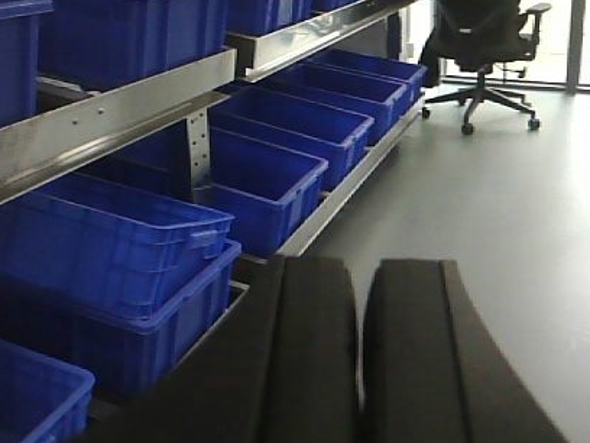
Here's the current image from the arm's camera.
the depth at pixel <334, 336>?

Estimated at 10.2 cm.

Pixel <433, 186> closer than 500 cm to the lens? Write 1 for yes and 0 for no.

1

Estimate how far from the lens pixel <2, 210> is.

Depth: 125.7 cm.

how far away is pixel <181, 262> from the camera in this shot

126.9 cm from the camera.

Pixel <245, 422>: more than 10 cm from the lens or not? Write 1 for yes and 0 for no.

0

